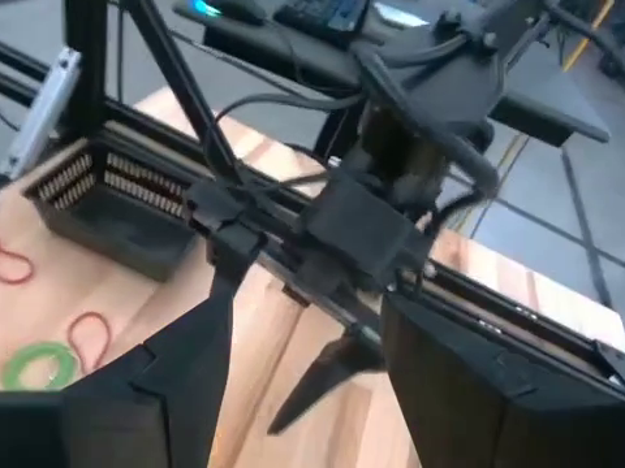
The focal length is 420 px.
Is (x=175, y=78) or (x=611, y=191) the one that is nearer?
(x=175, y=78)

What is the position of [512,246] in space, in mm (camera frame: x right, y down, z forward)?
(1006, 63, 2228)

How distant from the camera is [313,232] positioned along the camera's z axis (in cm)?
21.5

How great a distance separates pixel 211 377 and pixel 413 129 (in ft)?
0.552

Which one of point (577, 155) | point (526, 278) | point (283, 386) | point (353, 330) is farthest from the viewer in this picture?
point (577, 155)

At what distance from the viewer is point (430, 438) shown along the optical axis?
84mm

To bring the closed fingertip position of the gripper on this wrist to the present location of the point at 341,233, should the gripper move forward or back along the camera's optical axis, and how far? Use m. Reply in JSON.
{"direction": "forward", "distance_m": 0.101}

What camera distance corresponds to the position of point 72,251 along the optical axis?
1.277 feet

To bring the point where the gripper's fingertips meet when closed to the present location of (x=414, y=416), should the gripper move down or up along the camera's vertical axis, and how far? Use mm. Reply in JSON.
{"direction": "down", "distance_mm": 19}

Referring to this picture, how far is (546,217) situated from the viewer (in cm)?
253.2

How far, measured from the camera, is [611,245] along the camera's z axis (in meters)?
2.582

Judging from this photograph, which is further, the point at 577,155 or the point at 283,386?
the point at 577,155

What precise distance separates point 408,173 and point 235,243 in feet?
0.338

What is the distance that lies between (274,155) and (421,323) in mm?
540

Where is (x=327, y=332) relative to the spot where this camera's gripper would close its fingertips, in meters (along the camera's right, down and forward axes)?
(0.013, 0.081, 0.326)

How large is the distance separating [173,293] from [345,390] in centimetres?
18.8

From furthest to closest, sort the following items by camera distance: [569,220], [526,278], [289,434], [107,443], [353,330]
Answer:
[569,220]
[526,278]
[289,434]
[353,330]
[107,443]

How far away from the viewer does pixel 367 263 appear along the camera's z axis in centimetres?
20.8

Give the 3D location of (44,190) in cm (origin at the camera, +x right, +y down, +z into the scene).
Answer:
(-25.3, -4.1, 37.9)

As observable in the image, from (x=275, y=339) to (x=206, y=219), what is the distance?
0.639 ft

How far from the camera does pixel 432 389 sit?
0.270 ft

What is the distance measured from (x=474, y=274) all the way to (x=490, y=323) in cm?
8.4

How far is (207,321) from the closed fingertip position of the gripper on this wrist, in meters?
0.034

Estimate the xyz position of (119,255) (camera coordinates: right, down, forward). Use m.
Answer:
(-0.184, 0.020, 0.389)

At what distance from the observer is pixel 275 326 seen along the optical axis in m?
0.417

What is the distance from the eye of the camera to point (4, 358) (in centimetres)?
30.6

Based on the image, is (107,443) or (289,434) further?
(289,434)
